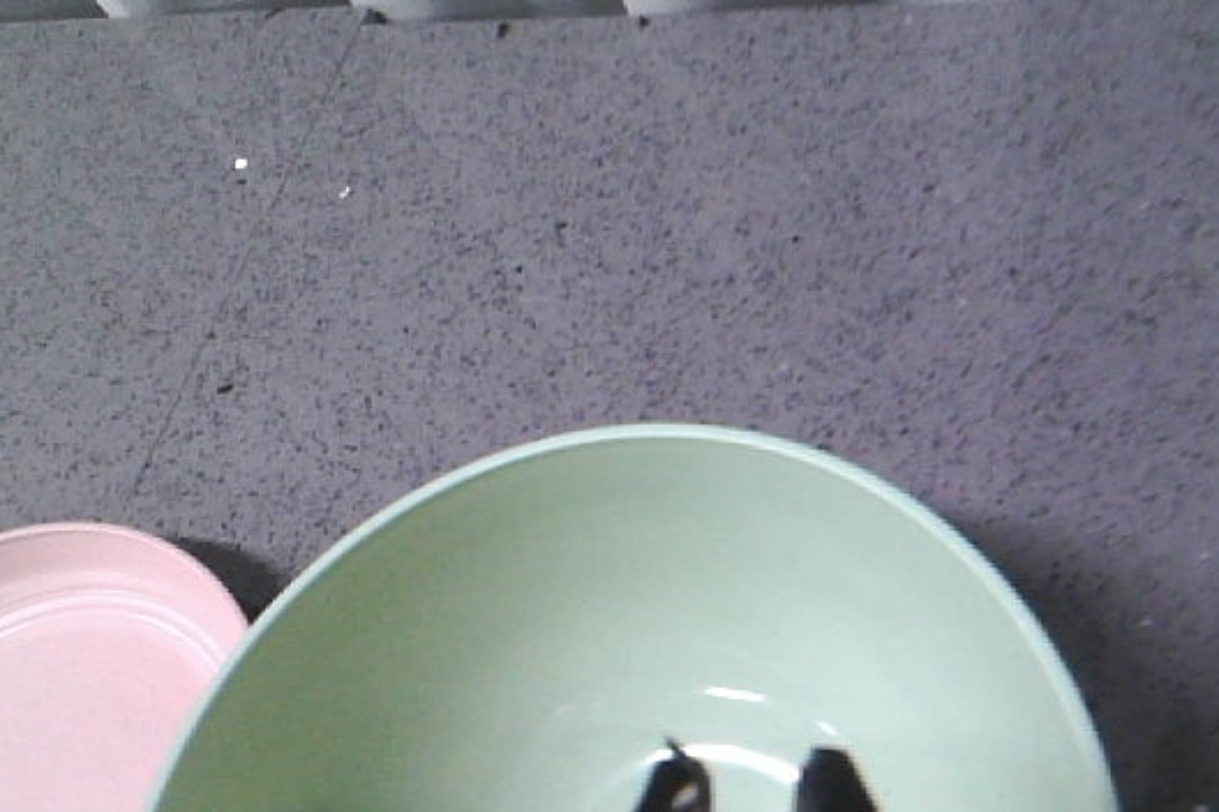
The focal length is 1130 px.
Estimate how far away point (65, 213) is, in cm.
48.9
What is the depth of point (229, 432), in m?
0.409
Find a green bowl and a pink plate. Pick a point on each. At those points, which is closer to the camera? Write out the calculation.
Green bowl: at (599, 594), depth ≈ 29.0 cm
Pink plate: at (116, 628), depth ≈ 37.2 cm
Compare the depths: 29.0 < 37.2
Answer: green bowl
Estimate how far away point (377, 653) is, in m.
0.271
